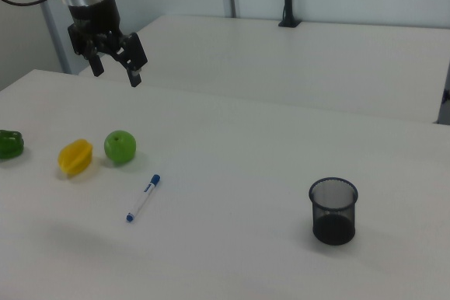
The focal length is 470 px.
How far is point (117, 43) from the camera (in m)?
0.799
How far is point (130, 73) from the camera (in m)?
0.831
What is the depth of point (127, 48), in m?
0.787
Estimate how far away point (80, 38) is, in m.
0.855
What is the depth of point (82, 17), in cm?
75.7
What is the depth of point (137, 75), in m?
0.839
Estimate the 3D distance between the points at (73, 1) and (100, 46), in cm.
9.7
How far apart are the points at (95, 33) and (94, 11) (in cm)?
3.8
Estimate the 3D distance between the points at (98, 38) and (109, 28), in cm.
4.4
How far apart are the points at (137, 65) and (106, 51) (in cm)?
6.8
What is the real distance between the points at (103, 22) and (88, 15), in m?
0.026
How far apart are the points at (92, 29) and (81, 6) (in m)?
0.040
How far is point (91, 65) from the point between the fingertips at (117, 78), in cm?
5.5
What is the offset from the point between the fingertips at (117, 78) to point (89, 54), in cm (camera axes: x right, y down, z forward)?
-4.3, -4.0, -3.2
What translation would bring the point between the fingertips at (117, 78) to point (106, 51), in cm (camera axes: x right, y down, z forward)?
-0.8, -4.3, -5.4
